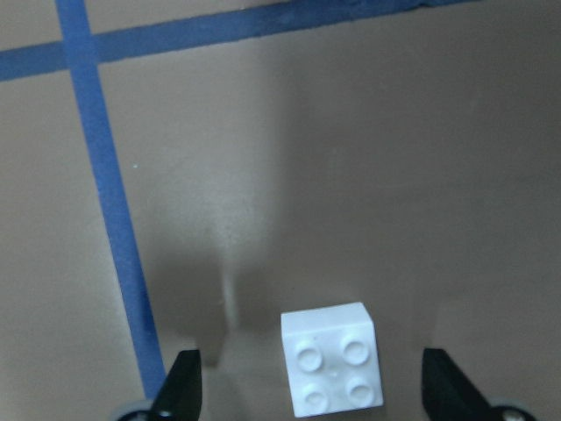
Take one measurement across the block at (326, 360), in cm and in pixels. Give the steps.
Actual size ≈ 3.3 cm
Opposite edges: (286, 366), (378, 353)
Size in the image = √((378 − 286)² + (366 − 353)²) = 93 px
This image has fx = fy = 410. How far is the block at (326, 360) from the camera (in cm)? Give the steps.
Distance from the camera = focal length × actual size ÷ size in the image = 410 × 3.3 ÷ 93 = 14.5 cm
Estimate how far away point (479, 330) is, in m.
0.162
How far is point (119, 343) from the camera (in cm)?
16.2
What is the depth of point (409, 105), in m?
0.149
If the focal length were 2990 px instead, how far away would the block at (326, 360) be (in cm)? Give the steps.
Distance from the camera = focal length × actual size ÷ size in the image = 2990 × 3.3 ÷ 93 = 106.1 cm
